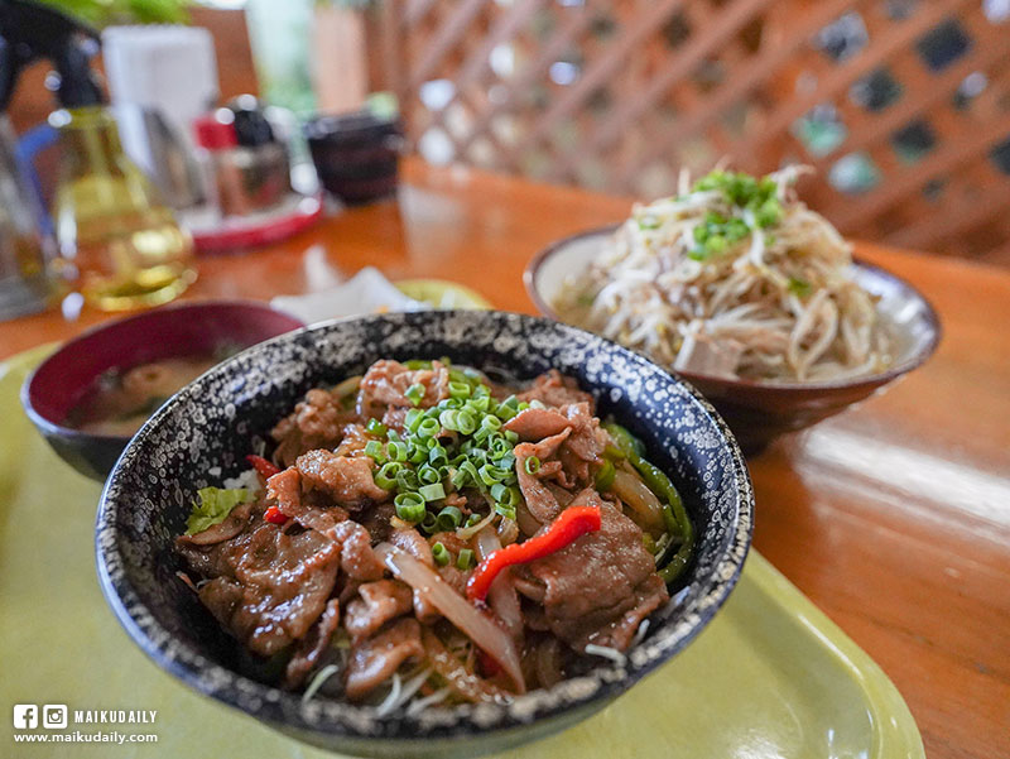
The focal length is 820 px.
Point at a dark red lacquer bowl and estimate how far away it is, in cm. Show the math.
Pixel: (128, 354)
Edge pixels: (32, 419), (264, 303)
Size in the image = sqrt((264 - 32)**2 + (419 - 303)**2) = 259 px
Actual size ~ 11.2 cm
Distance from the camera = focal length * actual size / size in the image = 820 * 11.2 / 259 = 35.5 cm
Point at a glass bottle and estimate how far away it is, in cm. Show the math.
Pixel: (112, 220)
Edge pixels: (70, 109), (148, 303)
Size in the image = sqrt((148 - 70)**2 + (303 - 109)**2) = 209 px
Actual size ~ 12.2 cm
Distance from the camera = focal length * actual size / size in the image = 820 * 12.2 / 209 = 47.9 cm
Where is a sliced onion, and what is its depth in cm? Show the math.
Pixel: (455, 609)
Edge pixels: (380, 543), (525, 685)
Size in the image = sqrt((525 - 380)**2 + (685 - 543)**2) = 203 px
Actual size ~ 5.5 cm
Distance from the camera = focal length * actual size / size in the image = 820 * 5.5 / 203 = 22.2 cm
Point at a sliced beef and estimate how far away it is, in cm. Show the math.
Pixel: (267, 584)
Edge pixels: (200, 587), (335, 581)
Size in the image = sqrt((335 - 200)**2 + (587 - 581)**2) = 135 px
Actual size ~ 3.8 cm
Distance from the camera = focal length * actual size / size in the image = 820 * 3.8 / 135 = 23.1 cm
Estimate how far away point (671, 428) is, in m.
0.266
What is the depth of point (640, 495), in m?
0.261
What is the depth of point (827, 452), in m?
0.349
